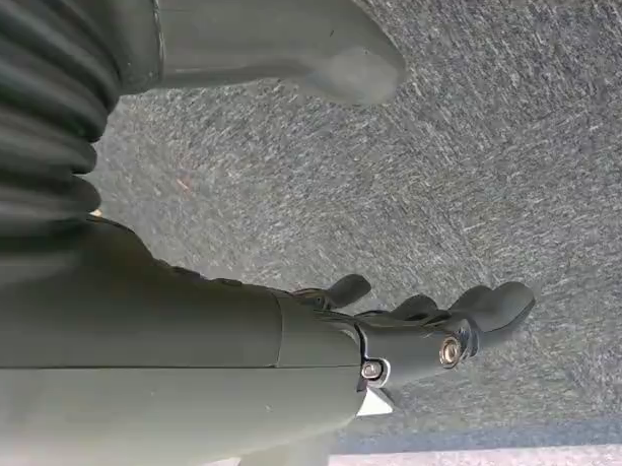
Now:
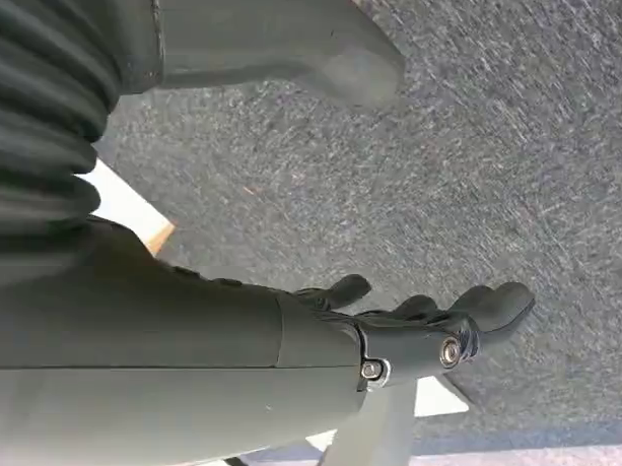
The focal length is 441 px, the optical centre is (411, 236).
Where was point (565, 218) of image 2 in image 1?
[484, 237]
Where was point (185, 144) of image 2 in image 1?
[117, 132]
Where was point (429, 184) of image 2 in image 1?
[361, 194]
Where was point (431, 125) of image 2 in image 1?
[365, 139]
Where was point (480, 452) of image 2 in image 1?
[402, 452]
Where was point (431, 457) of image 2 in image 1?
[356, 456]
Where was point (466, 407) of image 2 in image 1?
[390, 409]
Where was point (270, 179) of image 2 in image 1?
[205, 175]
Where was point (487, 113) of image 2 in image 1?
[417, 134]
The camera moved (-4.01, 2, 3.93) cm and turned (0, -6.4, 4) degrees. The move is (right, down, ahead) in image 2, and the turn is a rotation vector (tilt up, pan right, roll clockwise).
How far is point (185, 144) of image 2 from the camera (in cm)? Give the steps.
Same point in image 1: (117, 132)
Lens distortion: small
With the camera's turn undone = (117, 132) rotated by (0, 6.4, -4) degrees = (178, 156)
Shift in y = 156 - 144 = 12 px
Pixels from centre = 156 - 236 = -80 px
Depth = (focal length × move down - pixels from centre × move ahead) / shift = (441 × 2 - (-80) × 3.93) / 12 = (882 - (-314.4)) / 12 = 1196.4 / 12 = 99.7 cm
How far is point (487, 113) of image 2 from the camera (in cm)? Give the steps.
Same point in image 1: (417, 134)
Lens distortion: small
With the camera's turn undone = (417, 134) rotated by (0, 6.4, -4) degrees = (459, 131)
Shift in x = 459 - 487 = -28 px
Pixels from centre = 459 - 411 = 48 px
Depth = (focal length × move right - pixels from centre × move ahead) / shift = (441 × (-4.01) - 48 × 3.93) / (-28) = (-1768.41 - 188.64) / (-28) = -1957.05 / (-28) = 69.9 cm
